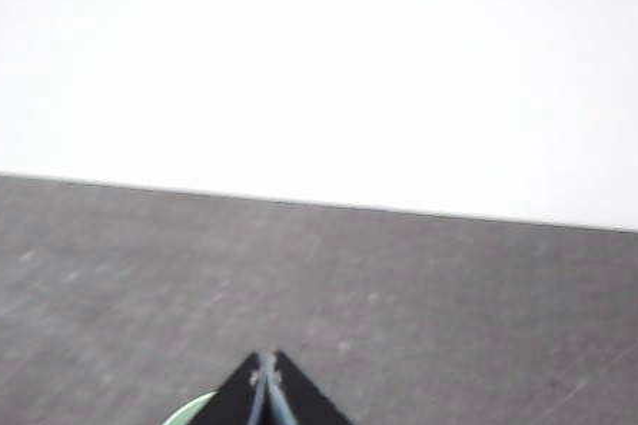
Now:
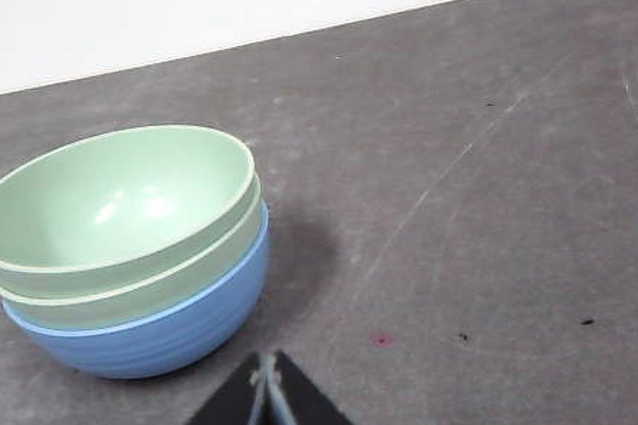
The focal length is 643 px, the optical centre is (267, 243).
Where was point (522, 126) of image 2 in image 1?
[578, 422]
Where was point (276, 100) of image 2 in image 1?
[374, 297]
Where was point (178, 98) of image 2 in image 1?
[288, 257]
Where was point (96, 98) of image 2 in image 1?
[217, 227]
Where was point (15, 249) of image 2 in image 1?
out of view
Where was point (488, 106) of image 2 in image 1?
[554, 383]
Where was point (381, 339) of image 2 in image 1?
out of view
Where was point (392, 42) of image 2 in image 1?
[485, 259]
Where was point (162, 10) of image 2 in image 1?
[290, 162]
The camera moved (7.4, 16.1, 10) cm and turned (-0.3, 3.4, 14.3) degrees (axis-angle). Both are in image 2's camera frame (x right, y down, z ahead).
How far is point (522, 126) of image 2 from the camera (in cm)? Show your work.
Match in image 1: (578, 422)
Lens distortion: small
With the camera's turn undone = (578, 422) rotated by (0.3, -3.4, -14.3) degrees = (565, 338)
Parallax in y = 338 − 126 = 212 px
Pixels from centre = 338 − 243 = 95 px
Depth = (focal length × move down − pixels from centre × move ahead) / parallax = (643 × 16.1 − 95 × 10) / 212 = (10352.3 − 950) / 212 = 9402.3 / 212 = 44.4 cm
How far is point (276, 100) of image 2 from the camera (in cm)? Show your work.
Match in image 1: (374, 297)
Lens distortion: small
With the camera's turn undone = (374, 297) rotated by (0.3, -3.4, -14.3) degrees = (345, 270)
Parallax in y = 270 − 100 = 170 px
Pixels from centre = 270 − 243 = 27 px
Depth = (focal length × move down − pixels from centre × move ahead) / parallax = (643 × 16.1 − 27 × 10) / 170 = (10352.3 − 270) / 170 = 10082.3 / 170 = 59.3 cm
